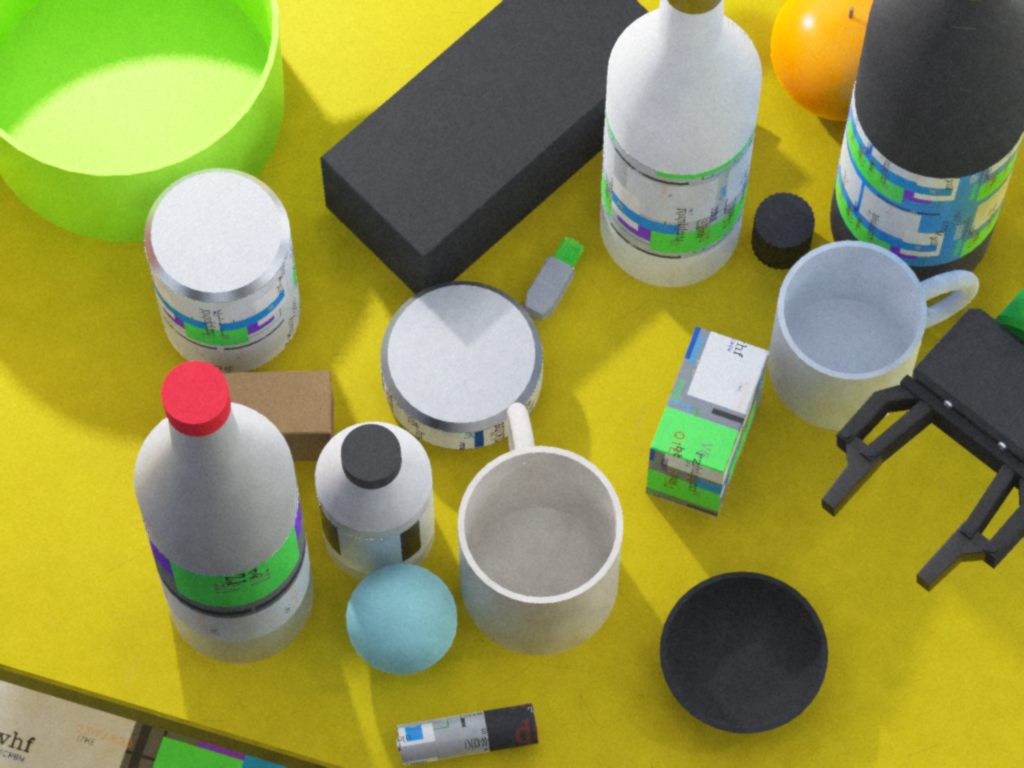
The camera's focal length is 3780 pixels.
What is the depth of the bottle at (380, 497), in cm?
189.0
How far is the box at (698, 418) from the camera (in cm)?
200.1
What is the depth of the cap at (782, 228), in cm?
203.9
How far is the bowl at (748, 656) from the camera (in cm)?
193.6
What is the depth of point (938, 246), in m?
1.957
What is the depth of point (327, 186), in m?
2.004
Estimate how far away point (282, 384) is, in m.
1.955
